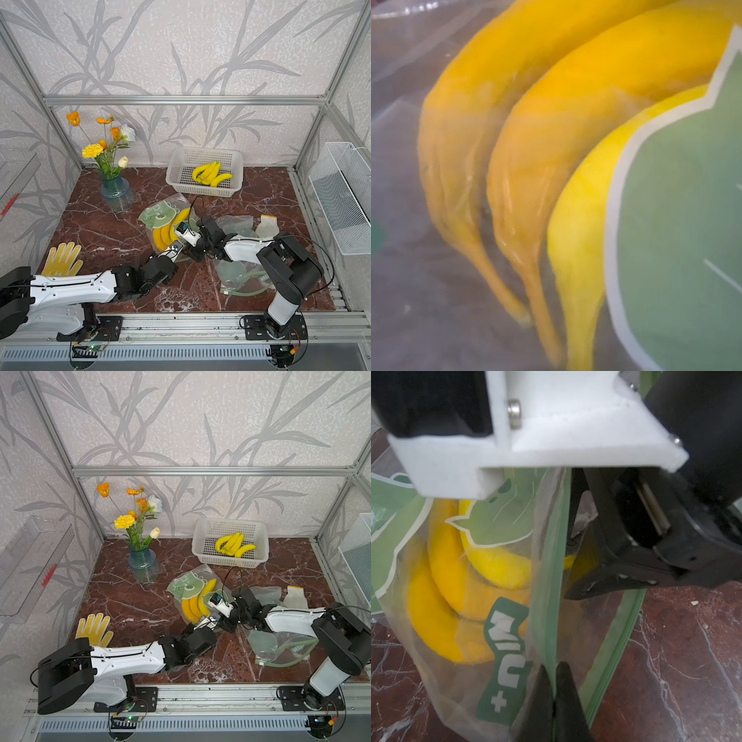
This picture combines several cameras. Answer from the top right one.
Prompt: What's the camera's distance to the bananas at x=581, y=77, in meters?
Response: Around 0.114 meters.

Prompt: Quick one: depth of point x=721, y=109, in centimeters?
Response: I'd estimate 9.7 centimeters.

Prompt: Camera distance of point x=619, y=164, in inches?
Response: That's 3.8 inches.

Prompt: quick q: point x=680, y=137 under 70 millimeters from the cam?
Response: No.

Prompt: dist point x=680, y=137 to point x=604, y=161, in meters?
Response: Looks like 0.021 meters.

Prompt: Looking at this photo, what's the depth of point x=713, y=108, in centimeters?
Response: Maybe 9.8 centimeters.

